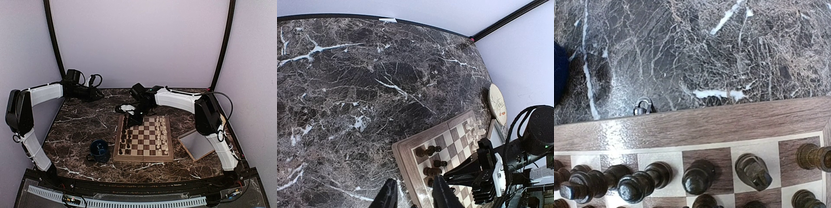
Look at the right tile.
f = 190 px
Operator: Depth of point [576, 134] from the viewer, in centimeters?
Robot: The distance from the camera to point [576, 134] is 13.2 cm.
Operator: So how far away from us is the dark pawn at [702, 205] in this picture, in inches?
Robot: The dark pawn at [702, 205] is at a depth of 3.6 in.
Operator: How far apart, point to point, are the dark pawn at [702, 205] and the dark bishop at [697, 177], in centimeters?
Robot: The distance of the dark pawn at [702, 205] from the dark bishop at [697, 177] is about 2.7 cm.
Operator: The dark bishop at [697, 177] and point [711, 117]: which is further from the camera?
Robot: Between the dark bishop at [697, 177] and point [711, 117], the greater distance from the camera belongs to point [711, 117].
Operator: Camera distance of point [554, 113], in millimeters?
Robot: The distance between the lens and point [554, 113] is 168 mm.
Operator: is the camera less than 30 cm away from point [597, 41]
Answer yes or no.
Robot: yes
